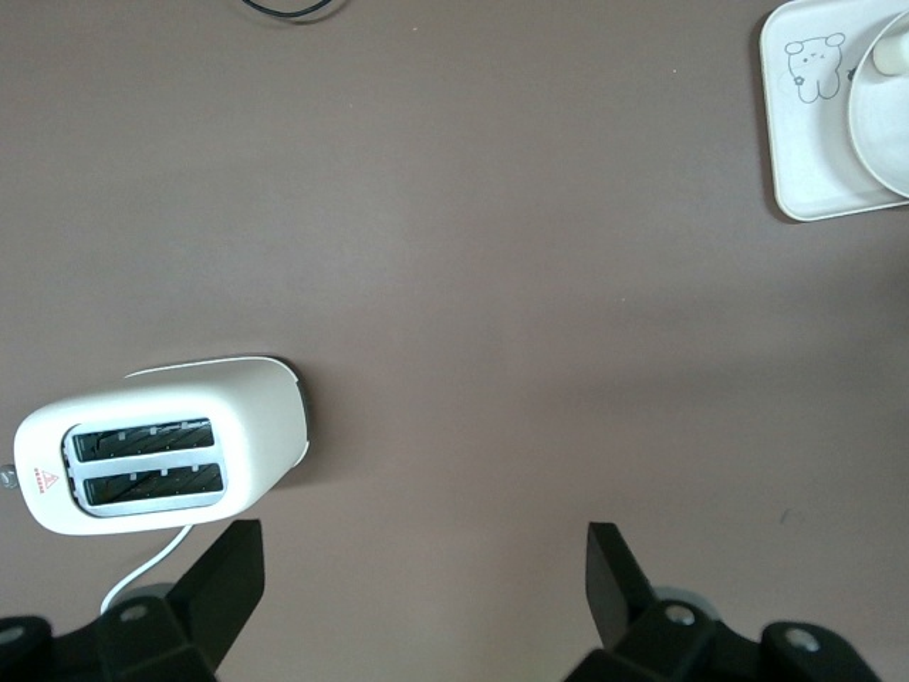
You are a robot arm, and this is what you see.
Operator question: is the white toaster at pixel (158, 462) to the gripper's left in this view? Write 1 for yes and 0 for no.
1
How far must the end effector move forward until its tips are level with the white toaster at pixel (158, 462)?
34.1 cm
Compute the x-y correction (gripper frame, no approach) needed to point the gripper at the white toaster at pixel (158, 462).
left by 27.1 cm; down by 7.6 cm
